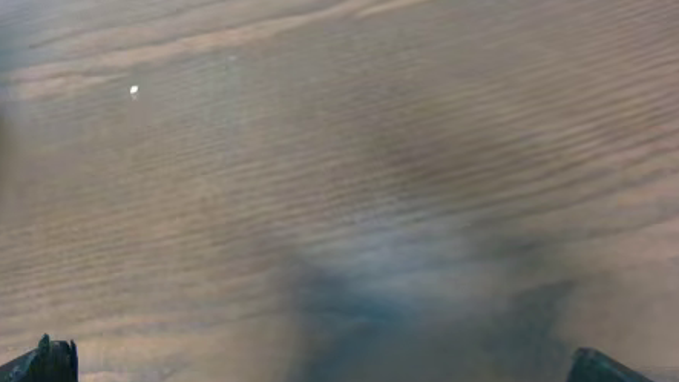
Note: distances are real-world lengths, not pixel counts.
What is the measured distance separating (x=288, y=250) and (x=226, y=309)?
0.036 meters

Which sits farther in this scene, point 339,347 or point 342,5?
point 342,5

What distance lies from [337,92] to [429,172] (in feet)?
0.226

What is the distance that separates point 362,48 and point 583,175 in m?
0.131

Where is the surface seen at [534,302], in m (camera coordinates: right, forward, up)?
(0.074, 0.191, -0.043)

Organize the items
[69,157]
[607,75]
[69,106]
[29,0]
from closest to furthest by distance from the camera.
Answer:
1. [607,75]
2. [69,157]
3. [69,106]
4. [29,0]

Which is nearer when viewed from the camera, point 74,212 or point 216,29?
point 74,212

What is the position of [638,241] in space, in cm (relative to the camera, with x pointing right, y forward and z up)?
(11.7, 19.9, -2.0)

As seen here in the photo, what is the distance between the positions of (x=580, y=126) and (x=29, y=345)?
264 mm

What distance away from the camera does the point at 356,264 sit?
0.687ft

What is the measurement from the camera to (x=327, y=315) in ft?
0.654

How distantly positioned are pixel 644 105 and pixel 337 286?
0.162 metres

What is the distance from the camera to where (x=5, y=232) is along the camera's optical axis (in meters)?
0.243

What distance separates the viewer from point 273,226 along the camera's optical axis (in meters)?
0.225

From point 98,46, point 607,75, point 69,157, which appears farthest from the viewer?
point 98,46

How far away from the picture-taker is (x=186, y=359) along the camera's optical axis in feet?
0.647

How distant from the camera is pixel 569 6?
27.2 centimetres

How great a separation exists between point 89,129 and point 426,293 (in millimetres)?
205

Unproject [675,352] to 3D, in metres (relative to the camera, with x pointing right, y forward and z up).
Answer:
(0.117, 0.176, -0.056)

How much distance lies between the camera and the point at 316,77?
27.0cm

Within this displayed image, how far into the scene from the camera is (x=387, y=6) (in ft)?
0.957

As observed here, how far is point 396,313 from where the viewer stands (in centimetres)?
19.6
